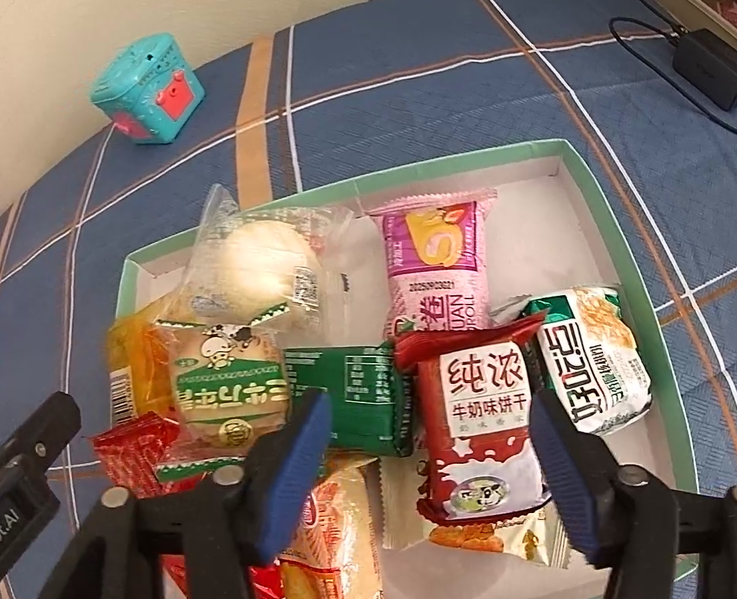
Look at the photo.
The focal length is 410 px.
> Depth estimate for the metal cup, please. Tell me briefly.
This photo doesn't show any metal cup.
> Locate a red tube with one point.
I don't see any red tube in this image.
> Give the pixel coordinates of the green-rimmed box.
x=581, y=172
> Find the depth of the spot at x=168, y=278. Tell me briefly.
I'd estimate 10.5 inches.
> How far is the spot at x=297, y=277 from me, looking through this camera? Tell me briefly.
The camera is 7.7 inches from the spot at x=297, y=277.
